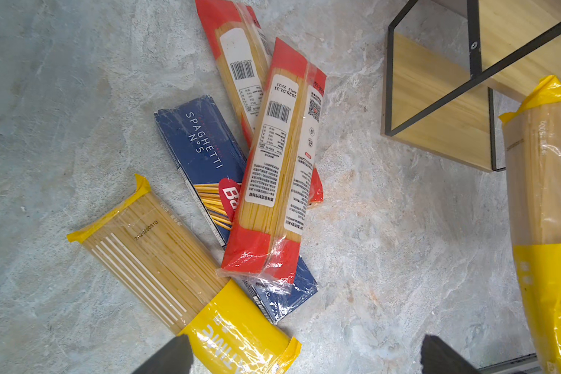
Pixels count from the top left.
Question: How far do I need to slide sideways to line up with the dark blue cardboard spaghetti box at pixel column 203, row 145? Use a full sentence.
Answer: Measured sideways from the fingers, the position of the dark blue cardboard spaghetti box at pixel column 203, row 145 is 4.8 inches to the left.

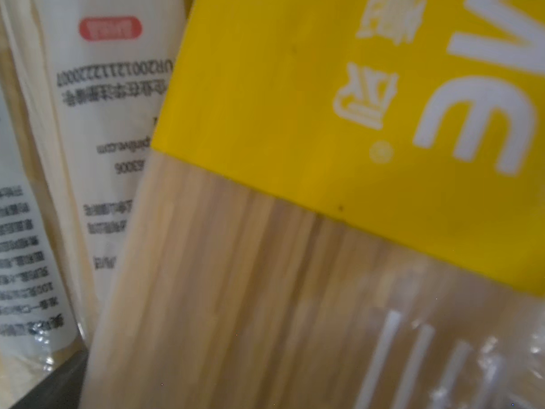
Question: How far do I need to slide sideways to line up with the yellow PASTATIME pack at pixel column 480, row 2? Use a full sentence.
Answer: Measured sideways from the fingers, the position of the yellow PASTATIME pack at pixel column 480, row 2 is 1.6 inches to the right.

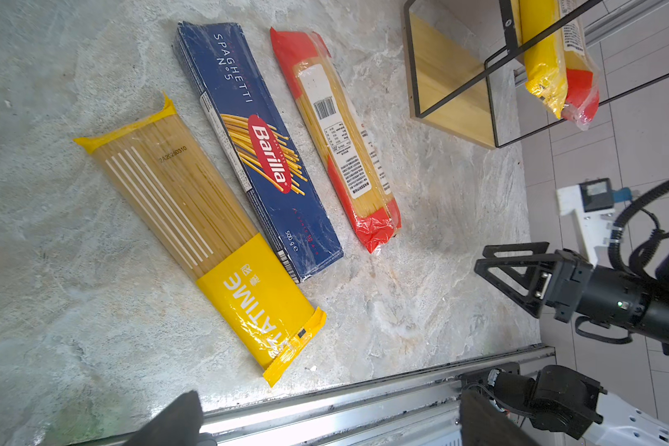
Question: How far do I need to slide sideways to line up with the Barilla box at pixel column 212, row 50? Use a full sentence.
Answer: Measured sideways from the fingers, the position of the Barilla box at pixel column 212, row 50 is 4.8 inches to the left.

